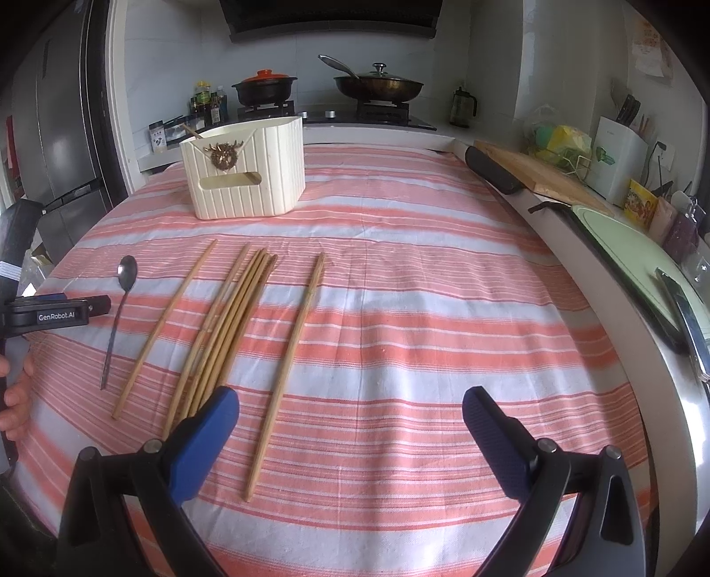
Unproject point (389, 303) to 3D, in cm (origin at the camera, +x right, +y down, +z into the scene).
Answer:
(3.4, -0.3, 23.5)

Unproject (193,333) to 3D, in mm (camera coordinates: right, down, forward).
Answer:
(-134, 23, 204)

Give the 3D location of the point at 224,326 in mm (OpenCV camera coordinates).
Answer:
(-104, 16, 208)

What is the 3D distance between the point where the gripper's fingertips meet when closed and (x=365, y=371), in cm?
6.0

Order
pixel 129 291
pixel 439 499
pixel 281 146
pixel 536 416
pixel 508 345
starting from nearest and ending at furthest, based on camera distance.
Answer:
pixel 439 499
pixel 536 416
pixel 508 345
pixel 129 291
pixel 281 146

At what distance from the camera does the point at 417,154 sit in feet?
2.000

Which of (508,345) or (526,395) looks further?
(508,345)

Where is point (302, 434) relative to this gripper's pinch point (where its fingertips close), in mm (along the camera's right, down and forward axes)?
(-31, 42, 25)

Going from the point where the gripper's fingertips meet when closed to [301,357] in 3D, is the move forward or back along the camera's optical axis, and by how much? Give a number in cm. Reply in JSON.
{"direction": "forward", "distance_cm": 6.6}

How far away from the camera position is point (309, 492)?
0.127 meters

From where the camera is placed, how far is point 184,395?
0.535 ft

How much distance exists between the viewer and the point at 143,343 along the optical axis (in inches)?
7.52

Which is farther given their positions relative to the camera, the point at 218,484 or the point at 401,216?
the point at 401,216

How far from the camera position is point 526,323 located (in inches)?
8.55

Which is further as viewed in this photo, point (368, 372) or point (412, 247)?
point (412, 247)

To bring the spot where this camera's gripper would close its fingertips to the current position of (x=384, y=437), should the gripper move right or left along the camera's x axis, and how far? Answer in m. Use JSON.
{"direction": "right", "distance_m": 0.019}

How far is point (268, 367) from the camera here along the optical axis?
18.8cm

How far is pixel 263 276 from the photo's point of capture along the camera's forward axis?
0.830 ft

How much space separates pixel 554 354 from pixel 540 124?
0.795 metres

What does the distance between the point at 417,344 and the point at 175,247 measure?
317mm

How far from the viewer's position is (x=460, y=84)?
2.849 feet

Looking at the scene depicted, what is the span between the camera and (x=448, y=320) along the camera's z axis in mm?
220

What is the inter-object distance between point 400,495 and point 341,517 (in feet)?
0.117

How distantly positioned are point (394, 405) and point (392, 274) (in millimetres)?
135

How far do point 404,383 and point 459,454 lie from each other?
0.063 meters

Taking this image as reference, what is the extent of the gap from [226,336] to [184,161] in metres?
0.269

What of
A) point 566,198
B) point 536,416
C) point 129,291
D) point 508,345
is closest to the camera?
point 536,416
